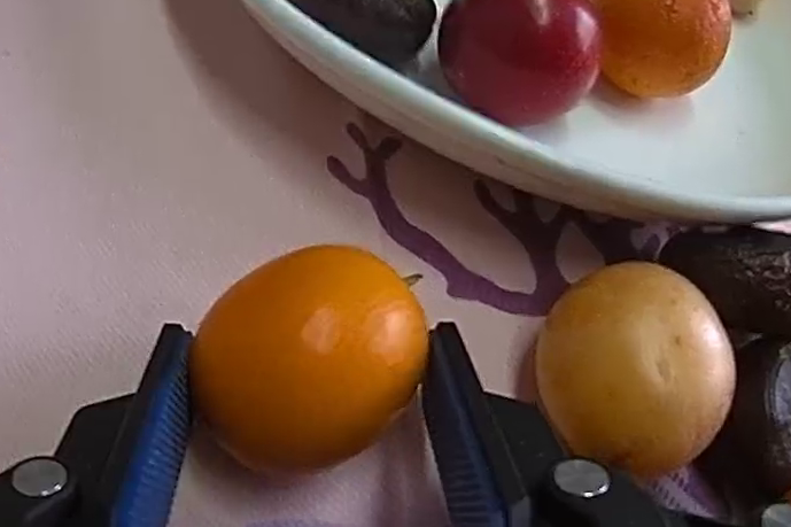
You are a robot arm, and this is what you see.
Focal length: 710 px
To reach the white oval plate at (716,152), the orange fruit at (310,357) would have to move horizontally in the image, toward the right.
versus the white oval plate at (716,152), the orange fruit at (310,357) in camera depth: closer
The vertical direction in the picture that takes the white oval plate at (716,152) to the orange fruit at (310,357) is down.
